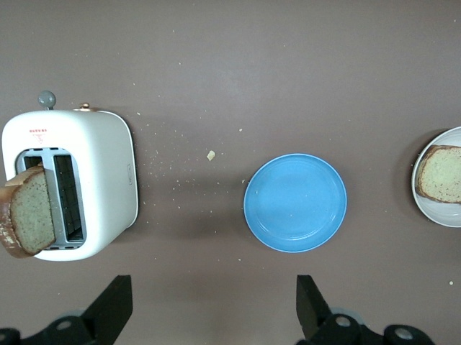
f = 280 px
<question>does the gripper need to shift left to line up with the blue plate located at (295,201)</question>
<answer>no</answer>
<question>wrist view, fingers at the toaster located at (82,145), up or down?</question>
<answer>up</answer>
<question>Checking alignment with the slice located at (26,221): does the arm go left or right?</question>
<answer>left</answer>
<question>The gripper needs to line up with the toaster located at (82,145); what side-to-side move does that take?</question>
<answer>left: 0.198 meters</answer>
<question>Project the fingertip-to-toaster located at (82,145) vector onto the approach axis: how long is it?</question>
<answer>0.227 meters</answer>
